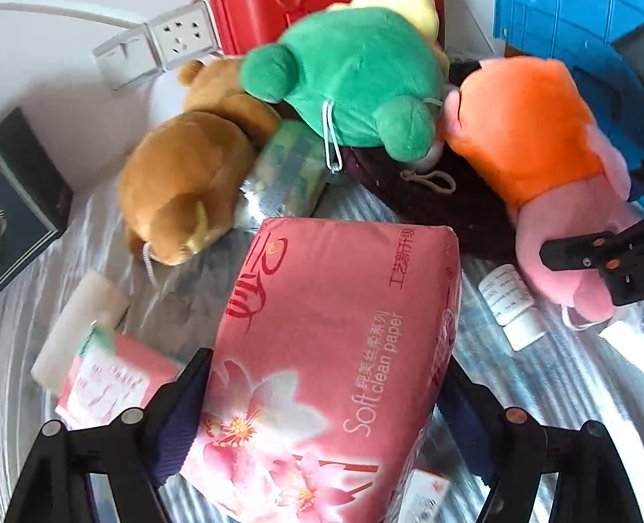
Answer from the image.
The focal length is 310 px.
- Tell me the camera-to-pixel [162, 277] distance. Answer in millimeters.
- About 235 mm
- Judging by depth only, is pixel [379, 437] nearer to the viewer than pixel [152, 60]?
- Yes
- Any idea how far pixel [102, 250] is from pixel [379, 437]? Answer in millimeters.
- About 318 mm
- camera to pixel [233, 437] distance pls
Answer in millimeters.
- About 89 mm
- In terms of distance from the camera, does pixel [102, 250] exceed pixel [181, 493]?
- Yes
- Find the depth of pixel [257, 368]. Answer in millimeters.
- About 96 mm
